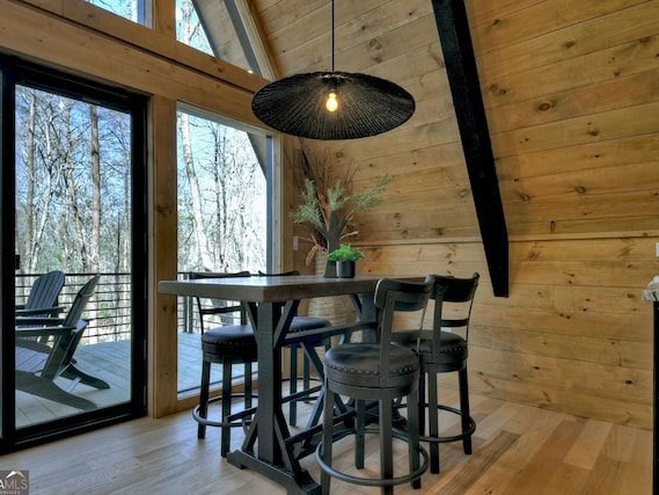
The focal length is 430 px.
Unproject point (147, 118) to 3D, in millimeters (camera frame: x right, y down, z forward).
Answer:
(-1243, -879, 2904)

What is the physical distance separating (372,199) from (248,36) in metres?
2.02

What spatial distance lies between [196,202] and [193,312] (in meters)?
0.90

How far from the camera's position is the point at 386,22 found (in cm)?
301

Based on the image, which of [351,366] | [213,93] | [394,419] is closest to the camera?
[351,366]

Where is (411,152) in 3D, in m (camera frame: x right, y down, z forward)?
(0.65, -0.76, 3.41)

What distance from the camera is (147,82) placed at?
111 inches

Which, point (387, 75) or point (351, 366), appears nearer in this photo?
point (351, 366)

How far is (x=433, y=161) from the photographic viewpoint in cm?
333

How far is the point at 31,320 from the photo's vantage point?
97.0 inches

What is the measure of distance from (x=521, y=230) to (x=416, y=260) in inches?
36.2

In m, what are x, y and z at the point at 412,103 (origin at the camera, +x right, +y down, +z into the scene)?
(0.42, -0.73, 2.16)

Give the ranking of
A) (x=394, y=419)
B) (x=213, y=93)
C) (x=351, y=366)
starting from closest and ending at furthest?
(x=351, y=366)
(x=394, y=419)
(x=213, y=93)

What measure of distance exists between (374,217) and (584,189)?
1710 millimetres

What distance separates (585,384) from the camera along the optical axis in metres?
2.97

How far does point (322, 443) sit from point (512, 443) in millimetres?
1298

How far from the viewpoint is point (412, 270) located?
12.6 ft

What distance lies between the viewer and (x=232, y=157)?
3549mm

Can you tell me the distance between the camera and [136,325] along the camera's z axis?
2.88 meters

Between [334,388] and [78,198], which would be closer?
[334,388]

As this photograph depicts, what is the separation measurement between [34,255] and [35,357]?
0.61m

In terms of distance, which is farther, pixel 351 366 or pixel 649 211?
pixel 649 211

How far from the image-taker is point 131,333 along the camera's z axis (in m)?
2.89
